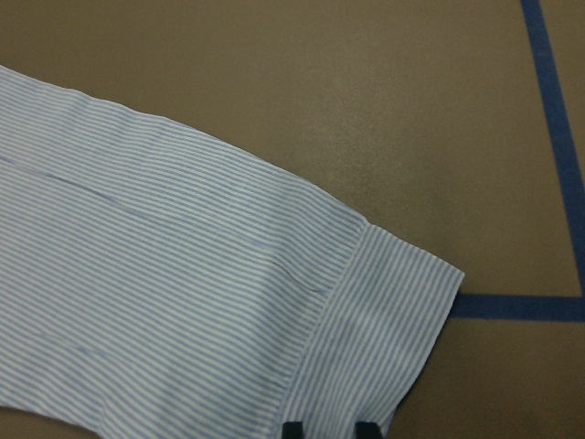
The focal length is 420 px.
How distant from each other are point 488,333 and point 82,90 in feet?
0.799

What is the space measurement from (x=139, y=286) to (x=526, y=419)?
164 millimetres

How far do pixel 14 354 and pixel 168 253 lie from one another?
7.8 cm

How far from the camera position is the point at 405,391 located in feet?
0.525

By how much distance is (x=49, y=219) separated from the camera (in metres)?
0.210

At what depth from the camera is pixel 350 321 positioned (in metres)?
0.170

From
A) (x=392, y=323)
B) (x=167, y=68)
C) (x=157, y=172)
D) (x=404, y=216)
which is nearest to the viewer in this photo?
(x=392, y=323)

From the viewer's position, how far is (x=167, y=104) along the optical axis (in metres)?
0.232

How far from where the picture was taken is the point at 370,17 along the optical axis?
9.46 inches

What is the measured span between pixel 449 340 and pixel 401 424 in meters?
0.037

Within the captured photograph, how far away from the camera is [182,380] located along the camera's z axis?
6.49 inches

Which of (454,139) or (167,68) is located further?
(167,68)

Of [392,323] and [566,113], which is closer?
[392,323]

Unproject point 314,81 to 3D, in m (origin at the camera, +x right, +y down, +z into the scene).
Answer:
(0.011, -0.073, 0.227)

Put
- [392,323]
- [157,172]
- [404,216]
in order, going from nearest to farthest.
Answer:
[392,323], [404,216], [157,172]

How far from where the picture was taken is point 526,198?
18.7 centimetres

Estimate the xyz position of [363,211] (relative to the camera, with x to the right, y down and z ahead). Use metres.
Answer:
(0.032, -0.003, 0.193)

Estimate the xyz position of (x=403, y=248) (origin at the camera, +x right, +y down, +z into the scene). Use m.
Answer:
(0.047, 0.013, 0.181)

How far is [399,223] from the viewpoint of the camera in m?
0.189

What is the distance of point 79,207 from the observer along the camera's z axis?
0.211m

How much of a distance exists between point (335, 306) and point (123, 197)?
117mm

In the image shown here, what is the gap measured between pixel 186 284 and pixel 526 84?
0.627 feet

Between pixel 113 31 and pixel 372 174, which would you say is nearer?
pixel 372 174
